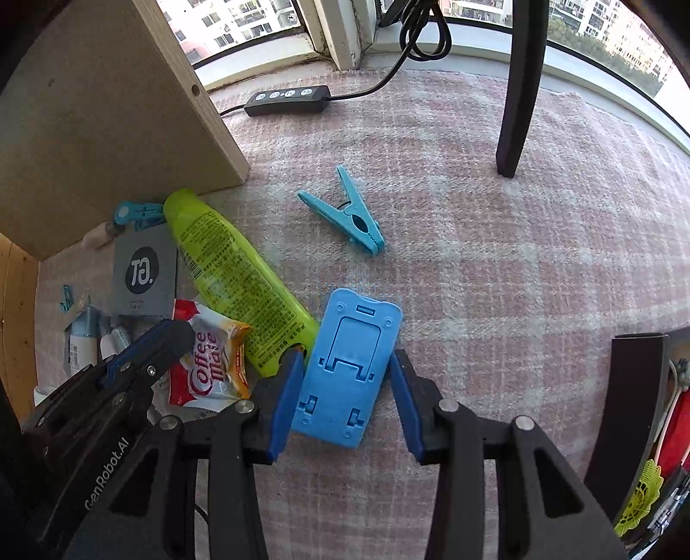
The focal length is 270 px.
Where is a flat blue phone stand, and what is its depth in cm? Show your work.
Position in the image: (349, 366)
Endpoints: (310, 356), (383, 380)
Apparent size = √((383 - 310)² + (380 - 356)²) = 77 px
True size ≈ 3.6 cm
Depth = focal length × true size / apparent size = 270 × 3.6 / 77 = 12.6 cm
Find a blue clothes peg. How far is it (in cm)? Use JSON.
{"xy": [349, 217], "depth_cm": 12.9}
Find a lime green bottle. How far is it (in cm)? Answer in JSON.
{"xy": [237, 281], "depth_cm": 13.7}
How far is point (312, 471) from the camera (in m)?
0.122
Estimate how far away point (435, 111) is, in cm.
14.6
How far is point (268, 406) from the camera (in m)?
0.077
